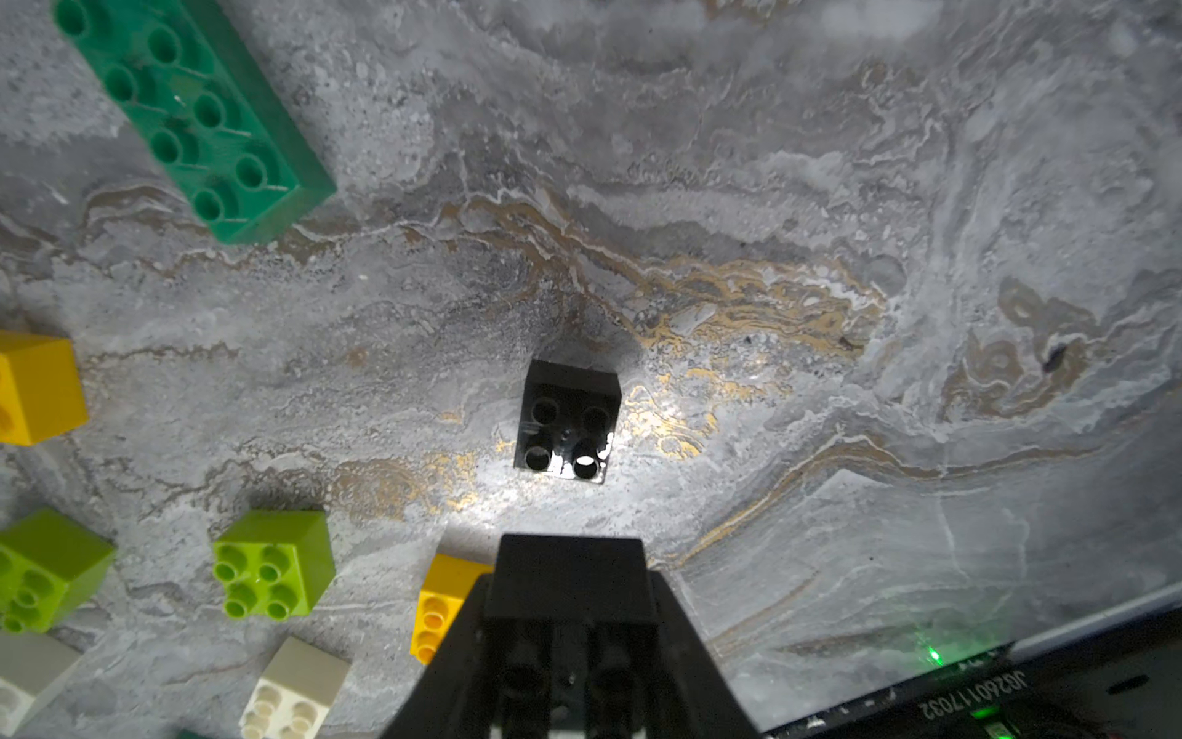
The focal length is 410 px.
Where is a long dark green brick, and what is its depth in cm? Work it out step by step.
Position in the image: (170, 60)
Edge pixels: (142, 136), (250, 56)
Span in pixels = √((250 - 142)² + (136 - 56)²) = 134 px
Real span ≈ 3.7 cm
Distance = focal length · real span / span in pixels = 410 · 3.7 / 134 = 11.3 cm
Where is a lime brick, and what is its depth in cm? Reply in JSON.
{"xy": [273, 555], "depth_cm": 15.2}
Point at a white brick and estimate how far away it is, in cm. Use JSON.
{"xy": [297, 688], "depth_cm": 17.6}
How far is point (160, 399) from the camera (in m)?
0.159
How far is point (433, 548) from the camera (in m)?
0.175
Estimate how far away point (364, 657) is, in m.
0.193
